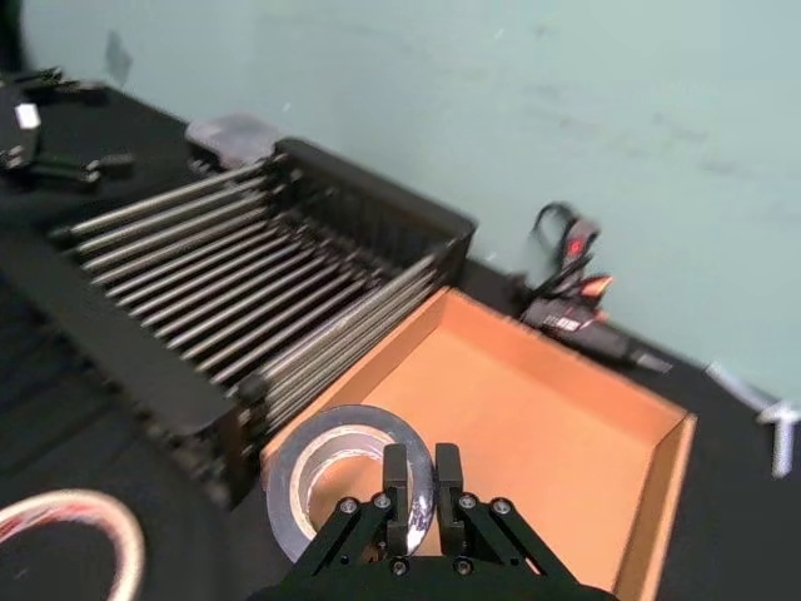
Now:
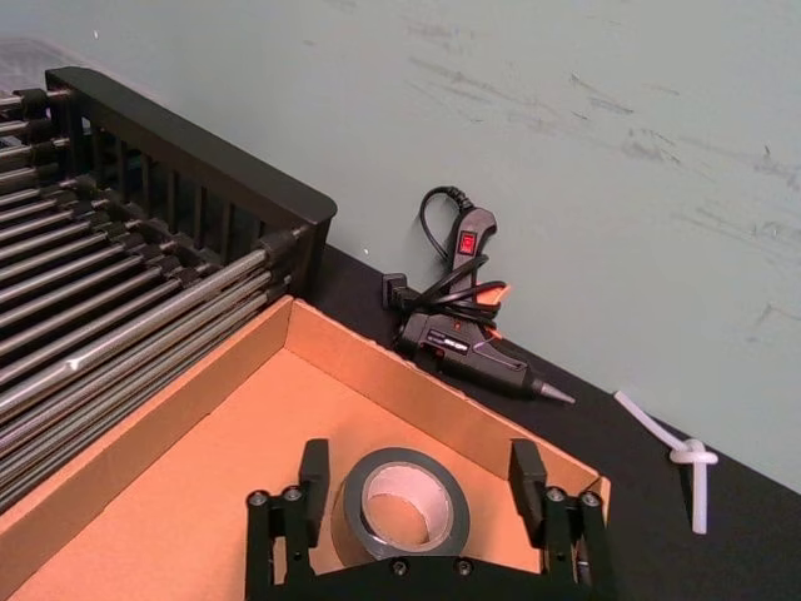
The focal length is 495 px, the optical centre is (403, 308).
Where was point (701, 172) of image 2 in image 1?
[769, 180]
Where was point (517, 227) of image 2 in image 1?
[616, 231]
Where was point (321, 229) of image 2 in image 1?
[466, 241]
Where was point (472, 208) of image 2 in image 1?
[579, 218]
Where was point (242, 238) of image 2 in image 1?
[407, 250]
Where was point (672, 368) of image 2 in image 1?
[758, 343]
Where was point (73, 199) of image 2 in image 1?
[287, 227]
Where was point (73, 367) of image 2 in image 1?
[338, 327]
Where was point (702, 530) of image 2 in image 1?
[784, 472]
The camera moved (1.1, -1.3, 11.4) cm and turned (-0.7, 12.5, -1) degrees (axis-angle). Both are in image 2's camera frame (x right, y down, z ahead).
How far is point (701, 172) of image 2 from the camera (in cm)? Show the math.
Same point in image 1: (769, 180)
Lens distortion: small
With the camera's turn undone = (769, 180) rotated by (0.7, -12.5, 1) degrees = (626, 194)
Parallax in x = 626 − 701 = -75 px
Pixels from centre = 626 − 403 = 223 px
Depth = (focal length × move right − pixels from centre × move ahead) ÷ parallax = (495 × 1.1 − 223 × 11.4) ÷ (-75) = (544.5 − 2542.2) ÷ (-75) = -1997.7 ÷ (-75) = 26.6 cm
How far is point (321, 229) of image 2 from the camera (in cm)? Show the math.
Same point in image 1: (466, 241)
Lens distortion: small
With the camera's turn undone = (466, 241) rotated by (0.7, -12.5, 1) degrees = (359, 235)
Parallax in x = 359 − 321 = 38 px
Pixels from centre = 359 − 403 = -44 px
Depth = (focal length × move right − pixels from centre × move ahead) ÷ parallax = (495 × 1.1 − (-44) × 11.4) ÷ 38 = (544.5 − (-501.6)) ÷ 38 = 1046.1 ÷ 38 = 27.5 cm
